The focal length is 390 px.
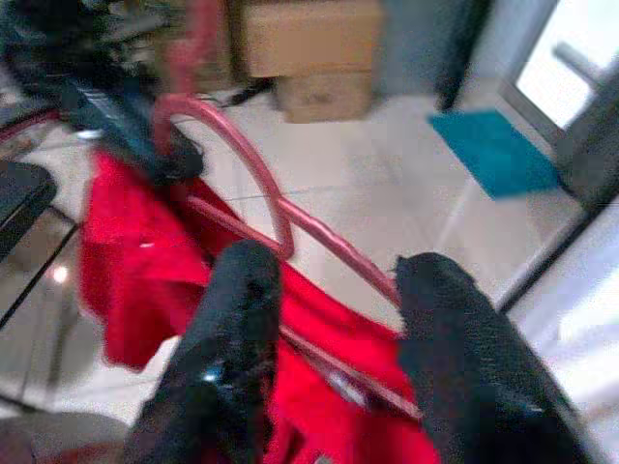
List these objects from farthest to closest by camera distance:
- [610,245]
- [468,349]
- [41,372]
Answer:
[41,372] > [610,245] > [468,349]

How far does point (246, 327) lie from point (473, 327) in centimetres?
3.9

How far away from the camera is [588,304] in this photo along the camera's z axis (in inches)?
17.19

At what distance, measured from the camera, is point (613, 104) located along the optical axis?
1.011 m

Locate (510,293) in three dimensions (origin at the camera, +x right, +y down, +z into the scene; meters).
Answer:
(0.355, 0.112, 0.691)

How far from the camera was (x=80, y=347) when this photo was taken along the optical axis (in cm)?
92.7

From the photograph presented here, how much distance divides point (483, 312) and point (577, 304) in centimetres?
48.0

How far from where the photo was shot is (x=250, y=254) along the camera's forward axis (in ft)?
0.282

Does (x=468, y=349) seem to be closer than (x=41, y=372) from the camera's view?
Yes

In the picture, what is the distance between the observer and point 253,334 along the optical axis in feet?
0.217

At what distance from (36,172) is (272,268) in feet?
3.098

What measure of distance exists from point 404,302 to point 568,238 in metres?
0.572

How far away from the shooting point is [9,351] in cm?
92.3

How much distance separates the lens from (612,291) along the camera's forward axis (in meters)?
0.411

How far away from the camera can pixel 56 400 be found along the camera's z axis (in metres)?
0.862

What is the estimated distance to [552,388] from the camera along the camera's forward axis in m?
0.062

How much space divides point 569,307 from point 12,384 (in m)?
1.108

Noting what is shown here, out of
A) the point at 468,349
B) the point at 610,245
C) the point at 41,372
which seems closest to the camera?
the point at 468,349

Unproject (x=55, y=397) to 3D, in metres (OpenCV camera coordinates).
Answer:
(-0.573, 0.375, 0.866)

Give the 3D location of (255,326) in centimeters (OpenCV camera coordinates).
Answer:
(-1.0, 1.7, 6.8)

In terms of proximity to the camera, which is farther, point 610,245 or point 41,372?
point 41,372

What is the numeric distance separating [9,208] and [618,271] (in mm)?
983
